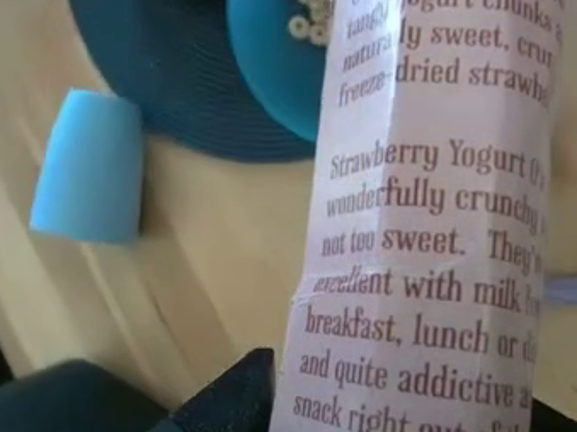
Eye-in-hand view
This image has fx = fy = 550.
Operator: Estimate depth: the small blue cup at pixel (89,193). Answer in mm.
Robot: 384 millimetres
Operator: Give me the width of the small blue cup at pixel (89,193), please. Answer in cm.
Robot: 7 centimetres
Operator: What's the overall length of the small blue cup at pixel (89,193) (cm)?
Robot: 10 centimetres
